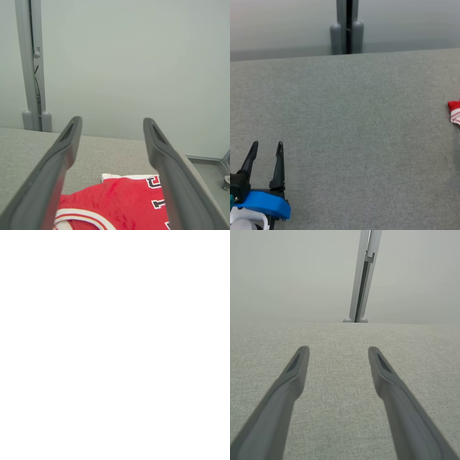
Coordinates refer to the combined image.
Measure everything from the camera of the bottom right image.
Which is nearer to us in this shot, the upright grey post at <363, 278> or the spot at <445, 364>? The spot at <445, 364>
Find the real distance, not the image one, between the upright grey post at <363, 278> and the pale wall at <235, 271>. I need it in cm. 47.1 cm
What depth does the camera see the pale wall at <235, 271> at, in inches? 20.5 in
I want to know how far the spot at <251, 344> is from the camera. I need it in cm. 27.4 cm
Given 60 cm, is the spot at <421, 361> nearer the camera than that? Yep
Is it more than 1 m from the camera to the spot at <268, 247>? Nope
